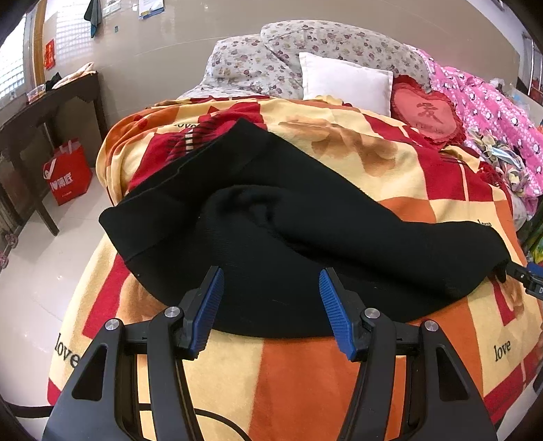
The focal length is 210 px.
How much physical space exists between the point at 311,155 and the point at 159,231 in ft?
0.759

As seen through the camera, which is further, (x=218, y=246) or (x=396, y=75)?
(x=396, y=75)

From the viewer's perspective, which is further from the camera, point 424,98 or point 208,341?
point 424,98

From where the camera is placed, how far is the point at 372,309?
3.04 inches

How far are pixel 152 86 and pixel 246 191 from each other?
1.374 m

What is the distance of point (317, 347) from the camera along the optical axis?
0.157 metres

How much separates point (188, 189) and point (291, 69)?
2.656 ft

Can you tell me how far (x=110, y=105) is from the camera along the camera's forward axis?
106.5 cm

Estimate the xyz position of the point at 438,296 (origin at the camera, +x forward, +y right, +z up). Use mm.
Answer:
(170, 184, -84)

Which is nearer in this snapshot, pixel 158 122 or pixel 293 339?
pixel 293 339

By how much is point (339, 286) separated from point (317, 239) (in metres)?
0.098

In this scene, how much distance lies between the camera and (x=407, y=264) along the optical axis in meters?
0.168

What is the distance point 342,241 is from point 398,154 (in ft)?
0.723

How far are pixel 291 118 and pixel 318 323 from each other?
37.2 cm

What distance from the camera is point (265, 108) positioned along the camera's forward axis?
388 mm

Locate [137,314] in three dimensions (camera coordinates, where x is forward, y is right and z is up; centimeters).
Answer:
(16.3, -13.0, -9.1)

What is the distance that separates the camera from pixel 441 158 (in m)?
0.299

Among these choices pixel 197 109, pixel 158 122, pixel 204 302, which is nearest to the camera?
pixel 204 302

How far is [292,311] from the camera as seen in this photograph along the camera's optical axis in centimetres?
15.8

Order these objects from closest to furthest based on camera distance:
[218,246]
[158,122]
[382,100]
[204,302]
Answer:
1. [204,302]
2. [218,246]
3. [158,122]
4. [382,100]

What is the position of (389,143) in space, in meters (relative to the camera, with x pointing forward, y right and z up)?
(0.300, 0.195, 0.129)

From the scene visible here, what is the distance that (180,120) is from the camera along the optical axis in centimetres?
47.5

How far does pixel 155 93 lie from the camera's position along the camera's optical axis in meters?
1.067
